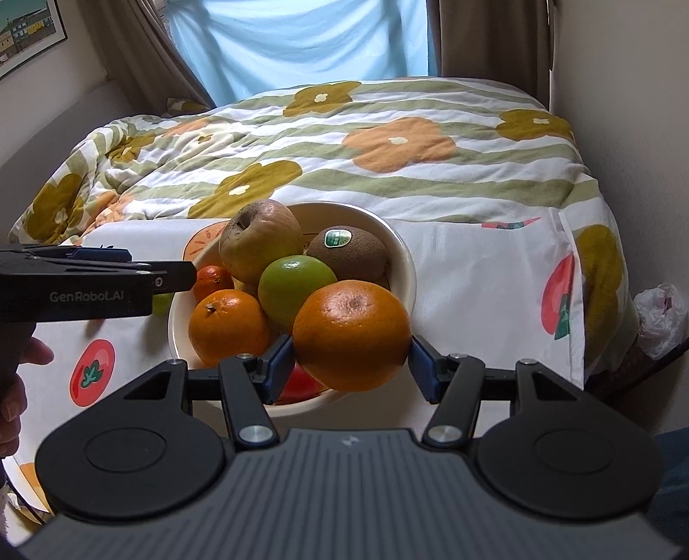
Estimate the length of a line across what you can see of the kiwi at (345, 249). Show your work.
Real size ≈ 5.8 cm
Edge pixels: (322, 231), (380, 277)
Size in the image = √((380 - 322)² + (277 - 231)²) = 74 px
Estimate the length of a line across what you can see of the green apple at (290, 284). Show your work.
Real size ≈ 5.2 cm
Edge pixels: (265, 312), (316, 258)
Size in the image = √((316 - 265)² + (312 - 258)²) = 74 px
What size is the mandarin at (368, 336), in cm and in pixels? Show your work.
Real size ≈ 5.0 cm
Edge pixels: (292, 336), (411, 336)
Size in the image = 411 - 292 = 119 px
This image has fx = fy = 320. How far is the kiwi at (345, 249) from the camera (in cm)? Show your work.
Depth = focal length × real size / size in the image = 320 × 5.8 / 74 = 25.1 cm
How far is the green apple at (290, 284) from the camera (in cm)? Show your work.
Depth = focal length × real size / size in the image = 320 × 5.2 / 74 = 22.5 cm
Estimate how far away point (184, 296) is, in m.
0.255
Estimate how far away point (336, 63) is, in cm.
132.4
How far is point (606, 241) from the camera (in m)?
0.414
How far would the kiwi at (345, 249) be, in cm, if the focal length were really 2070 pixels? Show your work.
Depth = focal length × real size / size in the image = 2070 × 5.8 / 74 = 162.2 cm
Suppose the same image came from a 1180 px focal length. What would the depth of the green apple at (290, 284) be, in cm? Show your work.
Depth = focal length × real size / size in the image = 1180 × 5.2 / 74 = 82.9 cm
